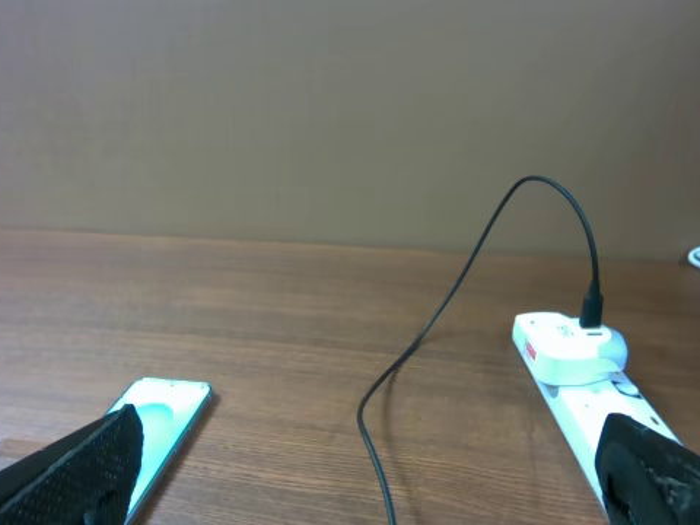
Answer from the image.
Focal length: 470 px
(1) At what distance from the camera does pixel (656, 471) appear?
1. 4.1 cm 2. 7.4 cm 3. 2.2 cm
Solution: 2. 7.4 cm
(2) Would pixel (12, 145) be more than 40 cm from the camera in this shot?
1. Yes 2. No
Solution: 1. Yes
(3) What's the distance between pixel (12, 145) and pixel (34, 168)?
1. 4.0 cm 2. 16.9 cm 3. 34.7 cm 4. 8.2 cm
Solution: 1. 4.0 cm
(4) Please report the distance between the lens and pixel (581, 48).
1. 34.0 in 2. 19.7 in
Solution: 2. 19.7 in
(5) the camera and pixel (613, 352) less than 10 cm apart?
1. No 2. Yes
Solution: 1. No
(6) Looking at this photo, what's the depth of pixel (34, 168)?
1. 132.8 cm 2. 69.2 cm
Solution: 2. 69.2 cm
